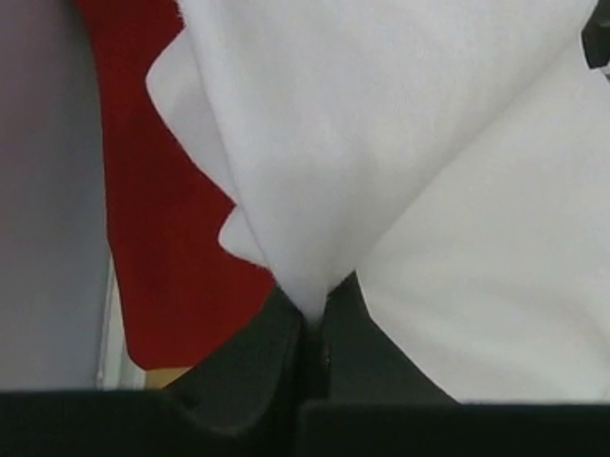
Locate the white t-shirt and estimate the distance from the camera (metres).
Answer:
(478, 83), 0.141 metres

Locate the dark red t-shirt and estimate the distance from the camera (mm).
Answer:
(152, 183), 302 mm

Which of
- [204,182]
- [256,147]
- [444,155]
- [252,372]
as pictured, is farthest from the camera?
[204,182]

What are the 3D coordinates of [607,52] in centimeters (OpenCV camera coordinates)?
(8.2, -4.8, 17.1)

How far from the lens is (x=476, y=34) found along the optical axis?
137 millimetres

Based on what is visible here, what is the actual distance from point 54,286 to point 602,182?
280 mm

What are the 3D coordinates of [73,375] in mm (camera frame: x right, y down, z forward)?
(-133, 84, 392)

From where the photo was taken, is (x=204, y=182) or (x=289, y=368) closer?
(x=289, y=368)

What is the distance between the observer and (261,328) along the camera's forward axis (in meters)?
0.10

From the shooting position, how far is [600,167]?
177mm

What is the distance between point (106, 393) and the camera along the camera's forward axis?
0.04 m

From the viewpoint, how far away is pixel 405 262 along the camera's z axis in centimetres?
15.2

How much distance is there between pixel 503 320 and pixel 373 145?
68 mm

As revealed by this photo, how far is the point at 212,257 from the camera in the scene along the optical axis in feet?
1.00

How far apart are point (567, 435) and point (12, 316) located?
336mm

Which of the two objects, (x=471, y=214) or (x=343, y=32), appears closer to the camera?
(x=343, y=32)

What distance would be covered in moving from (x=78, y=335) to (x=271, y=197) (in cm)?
30.4

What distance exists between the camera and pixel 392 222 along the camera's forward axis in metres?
0.14

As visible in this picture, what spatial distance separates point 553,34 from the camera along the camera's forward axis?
15.0 centimetres
